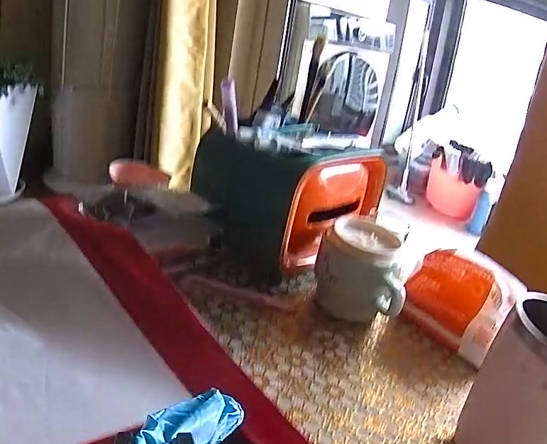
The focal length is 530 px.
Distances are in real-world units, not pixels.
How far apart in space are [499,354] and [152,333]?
0.872ft

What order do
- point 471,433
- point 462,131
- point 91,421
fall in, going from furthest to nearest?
point 462,131 → point 471,433 → point 91,421

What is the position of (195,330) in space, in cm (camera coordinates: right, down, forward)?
(-6.1, 8.5, 40.6)

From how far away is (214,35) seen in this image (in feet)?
5.15

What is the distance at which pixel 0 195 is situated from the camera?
61.98 inches

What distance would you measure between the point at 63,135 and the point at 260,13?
2.526ft

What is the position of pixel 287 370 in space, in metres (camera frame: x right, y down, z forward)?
(0.014, 0.122, 0.432)

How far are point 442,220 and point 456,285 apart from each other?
2084 millimetres

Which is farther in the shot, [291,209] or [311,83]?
[311,83]

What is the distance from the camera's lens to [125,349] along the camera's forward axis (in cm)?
39.3

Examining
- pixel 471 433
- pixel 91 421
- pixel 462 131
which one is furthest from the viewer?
pixel 462 131

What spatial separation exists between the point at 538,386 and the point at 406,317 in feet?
0.77

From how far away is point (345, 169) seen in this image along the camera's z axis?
0.55 m

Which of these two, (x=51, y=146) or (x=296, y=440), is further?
(x=51, y=146)

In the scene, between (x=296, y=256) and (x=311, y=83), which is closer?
(x=296, y=256)

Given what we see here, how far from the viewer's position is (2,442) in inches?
11.51

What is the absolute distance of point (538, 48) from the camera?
2.42 metres

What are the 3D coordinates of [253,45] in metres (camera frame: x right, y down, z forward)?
(-0.042, -0.566, 1.643)

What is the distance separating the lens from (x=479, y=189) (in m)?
2.44

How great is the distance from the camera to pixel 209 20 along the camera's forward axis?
1537mm

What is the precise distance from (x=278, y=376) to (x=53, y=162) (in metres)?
1.57

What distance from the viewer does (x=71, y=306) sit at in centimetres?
41.1

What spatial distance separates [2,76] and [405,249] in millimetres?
1383
